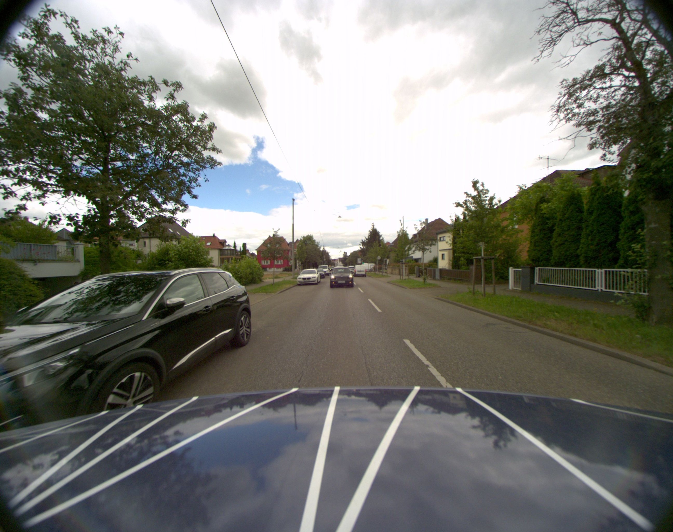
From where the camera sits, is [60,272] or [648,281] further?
[60,272]

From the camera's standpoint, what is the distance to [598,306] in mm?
8077

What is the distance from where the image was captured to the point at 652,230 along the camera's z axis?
4600 mm

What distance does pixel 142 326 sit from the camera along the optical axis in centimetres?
259

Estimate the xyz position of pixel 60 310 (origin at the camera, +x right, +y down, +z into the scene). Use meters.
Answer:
(-3.53, 0.53, 3.00)

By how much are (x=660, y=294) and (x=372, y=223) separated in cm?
7595

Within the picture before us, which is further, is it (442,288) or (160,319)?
(442,288)

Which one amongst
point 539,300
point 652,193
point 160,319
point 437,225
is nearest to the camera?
point 160,319

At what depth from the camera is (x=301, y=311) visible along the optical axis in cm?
919

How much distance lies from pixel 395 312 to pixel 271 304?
6102 millimetres

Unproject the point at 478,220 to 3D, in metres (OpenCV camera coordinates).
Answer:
(5.86, -2.01, 9.88)

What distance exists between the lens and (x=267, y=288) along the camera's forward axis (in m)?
17.7

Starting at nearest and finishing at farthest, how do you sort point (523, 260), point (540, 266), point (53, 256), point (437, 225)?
point (540, 266) → point (53, 256) → point (523, 260) → point (437, 225)

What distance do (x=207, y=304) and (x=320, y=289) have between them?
44.7 feet

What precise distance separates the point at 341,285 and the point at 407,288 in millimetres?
5510

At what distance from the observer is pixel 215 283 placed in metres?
4.43

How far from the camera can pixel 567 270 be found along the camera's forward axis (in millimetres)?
9604

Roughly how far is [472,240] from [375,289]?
8058 millimetres

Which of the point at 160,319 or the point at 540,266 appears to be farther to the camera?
the point at 540,266

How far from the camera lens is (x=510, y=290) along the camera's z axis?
1305 cm

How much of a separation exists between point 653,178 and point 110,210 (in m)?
9.78

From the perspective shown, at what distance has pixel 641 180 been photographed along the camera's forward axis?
14.6 ft

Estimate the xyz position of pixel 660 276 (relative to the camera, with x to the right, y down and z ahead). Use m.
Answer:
(6.22, 0.14, 4.55)
